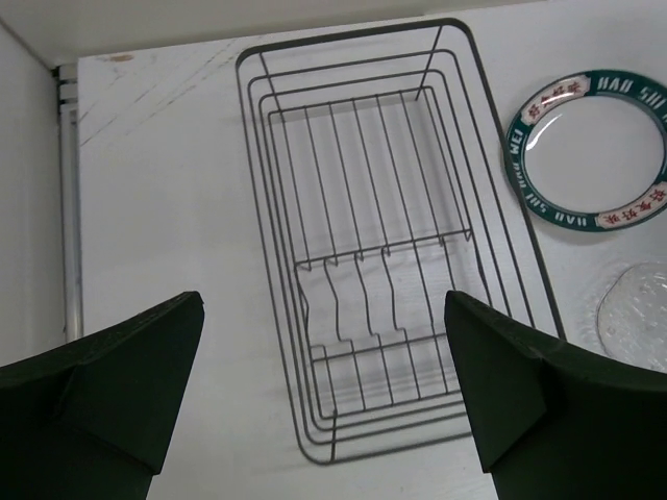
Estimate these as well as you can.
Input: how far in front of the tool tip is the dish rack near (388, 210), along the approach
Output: Roughly 27.2 centimetres.
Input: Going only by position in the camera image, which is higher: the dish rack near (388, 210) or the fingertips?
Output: The dish rack near (388, 210).
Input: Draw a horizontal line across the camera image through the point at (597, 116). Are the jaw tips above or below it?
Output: Below.
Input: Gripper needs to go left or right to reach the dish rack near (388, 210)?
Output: Right.
